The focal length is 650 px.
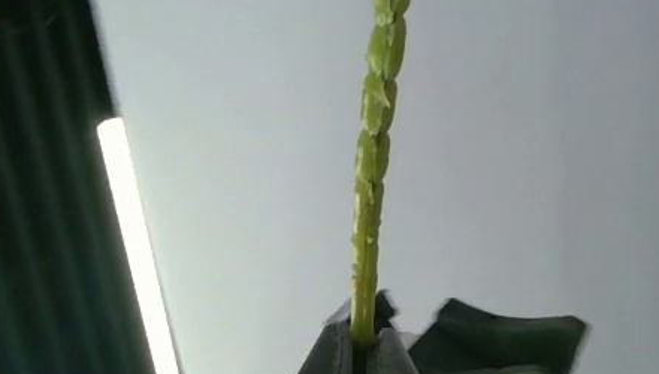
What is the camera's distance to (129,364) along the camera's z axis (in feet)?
7.95

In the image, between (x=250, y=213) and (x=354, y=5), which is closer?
(x=354, y=5)

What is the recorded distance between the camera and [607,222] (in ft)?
2.41

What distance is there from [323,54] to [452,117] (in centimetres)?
17.0

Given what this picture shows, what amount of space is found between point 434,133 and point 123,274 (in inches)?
77.24

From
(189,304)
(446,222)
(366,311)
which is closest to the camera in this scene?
(366,311)

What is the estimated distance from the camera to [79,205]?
2.35 metres

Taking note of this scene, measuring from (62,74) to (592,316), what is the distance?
2127 mm

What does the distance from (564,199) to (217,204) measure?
45.0 cm

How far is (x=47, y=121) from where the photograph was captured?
229.0cm

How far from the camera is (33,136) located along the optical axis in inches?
87.75

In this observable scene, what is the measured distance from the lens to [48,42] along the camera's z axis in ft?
7.75

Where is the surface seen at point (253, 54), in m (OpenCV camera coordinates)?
(-0.091, -0.160, 0.823)

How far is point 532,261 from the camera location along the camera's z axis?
776mm

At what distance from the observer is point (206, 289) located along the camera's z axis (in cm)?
93.1

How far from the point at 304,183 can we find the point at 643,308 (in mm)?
446

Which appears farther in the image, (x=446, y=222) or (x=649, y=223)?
(x=446, y=222)

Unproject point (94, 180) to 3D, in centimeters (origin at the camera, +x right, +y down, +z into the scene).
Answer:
(-85.0, -1.8, 243.0)

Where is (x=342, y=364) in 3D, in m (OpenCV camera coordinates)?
(0.002, 0.031, 0.111)

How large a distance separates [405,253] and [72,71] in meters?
1.95

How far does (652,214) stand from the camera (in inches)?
28.22

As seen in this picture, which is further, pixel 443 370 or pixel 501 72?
pixel 501 72

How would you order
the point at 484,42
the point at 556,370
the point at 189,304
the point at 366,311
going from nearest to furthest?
the point at 366,311 → the point at 556,370 → the point at 484,42 → the point at 189,304
